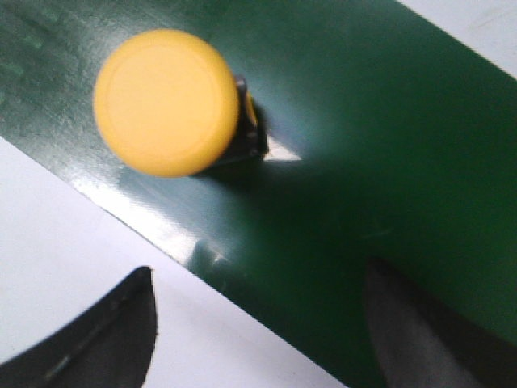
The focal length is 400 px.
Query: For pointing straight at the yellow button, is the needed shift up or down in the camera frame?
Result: Up, as the camera sees it.
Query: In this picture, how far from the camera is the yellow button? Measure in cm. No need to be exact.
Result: It's 9 centimetres away.
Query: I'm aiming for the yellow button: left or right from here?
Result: Left, no doubt.
